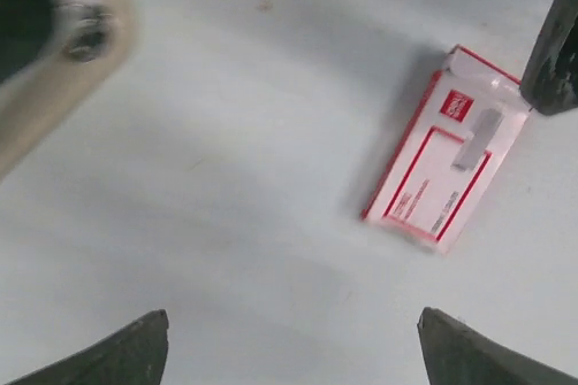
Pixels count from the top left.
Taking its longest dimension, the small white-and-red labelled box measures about 7.2 cm.
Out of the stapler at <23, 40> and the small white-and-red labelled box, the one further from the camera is the small white-and-red labelled box.
